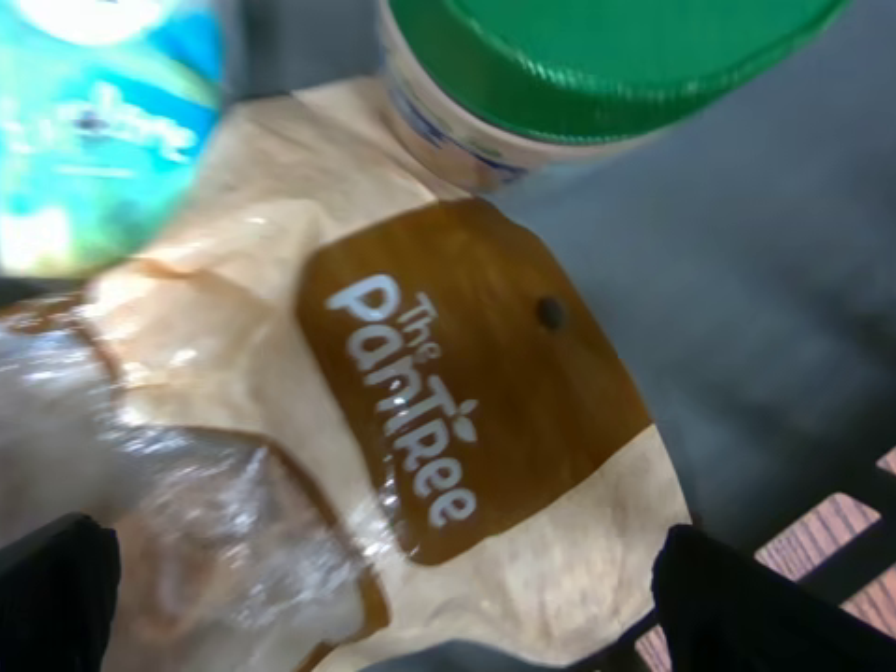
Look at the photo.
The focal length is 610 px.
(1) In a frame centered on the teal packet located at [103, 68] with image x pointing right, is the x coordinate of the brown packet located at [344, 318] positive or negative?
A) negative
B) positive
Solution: B
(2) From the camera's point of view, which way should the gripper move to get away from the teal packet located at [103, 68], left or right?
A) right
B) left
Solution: A
